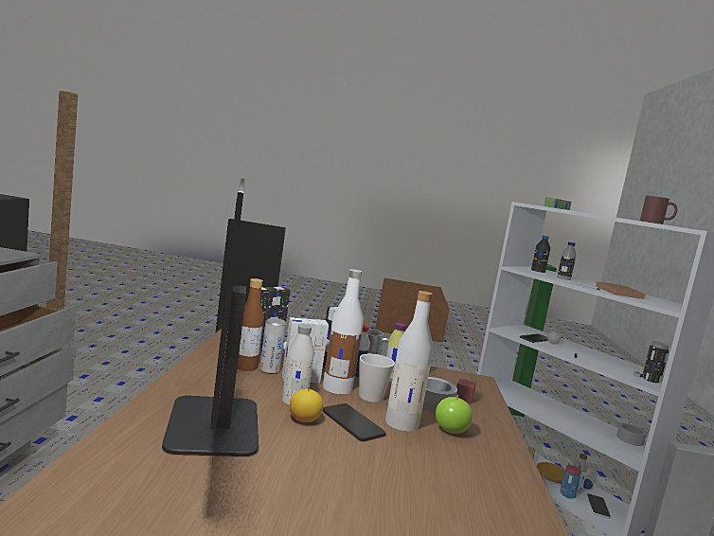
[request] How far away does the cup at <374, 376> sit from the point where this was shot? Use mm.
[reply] 1229
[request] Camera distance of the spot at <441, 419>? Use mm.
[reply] 1132
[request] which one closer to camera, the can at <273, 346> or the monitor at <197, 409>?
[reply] monitor
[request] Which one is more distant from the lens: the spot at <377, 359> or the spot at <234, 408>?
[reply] spot at <377, 359>
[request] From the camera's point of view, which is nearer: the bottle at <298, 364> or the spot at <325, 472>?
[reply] spot at <325, 472>
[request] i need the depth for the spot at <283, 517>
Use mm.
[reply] 788
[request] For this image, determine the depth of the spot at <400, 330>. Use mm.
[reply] 1404
